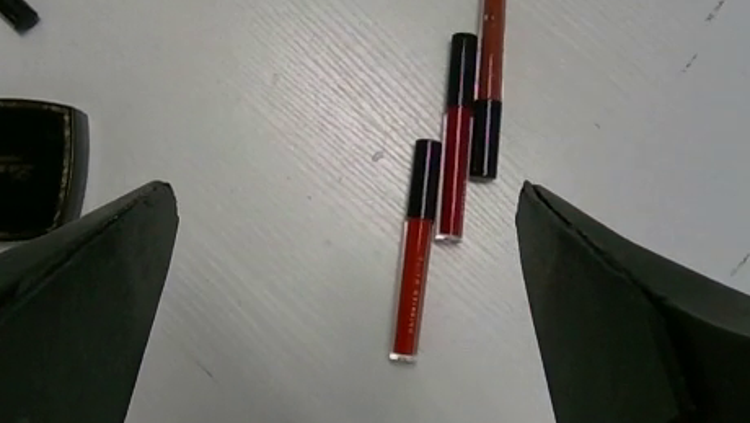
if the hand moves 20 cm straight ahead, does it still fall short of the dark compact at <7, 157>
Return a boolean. False
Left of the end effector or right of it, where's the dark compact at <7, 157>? left
